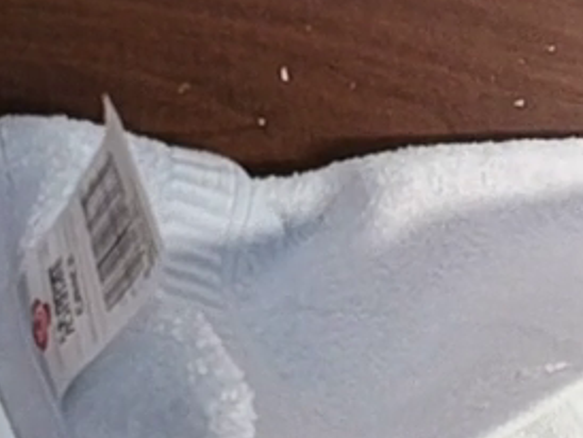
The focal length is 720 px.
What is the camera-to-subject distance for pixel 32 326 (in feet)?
0.53

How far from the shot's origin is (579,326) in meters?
0.28

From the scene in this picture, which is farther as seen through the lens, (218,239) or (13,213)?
(218,239)

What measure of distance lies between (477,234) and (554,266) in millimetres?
45

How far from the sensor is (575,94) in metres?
0.33

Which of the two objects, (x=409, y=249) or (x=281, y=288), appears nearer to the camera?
(x=281, y=288)

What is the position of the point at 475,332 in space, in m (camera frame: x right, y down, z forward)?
(0.066, 0.041, 0.251)

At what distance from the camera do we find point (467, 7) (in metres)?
0.31

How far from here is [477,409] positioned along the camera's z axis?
243mm

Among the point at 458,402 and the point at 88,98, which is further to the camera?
the point at 458,402

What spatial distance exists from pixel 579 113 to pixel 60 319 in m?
0.27

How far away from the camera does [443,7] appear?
298 millimetres

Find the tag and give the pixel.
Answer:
(86, 271)

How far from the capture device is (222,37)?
0.775ft

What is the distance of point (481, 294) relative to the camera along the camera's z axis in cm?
25.7

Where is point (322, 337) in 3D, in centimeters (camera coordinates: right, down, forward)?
(1.0, 3.6, 21.9)

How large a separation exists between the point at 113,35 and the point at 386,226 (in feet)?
0.36

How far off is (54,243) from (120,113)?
0.205ft
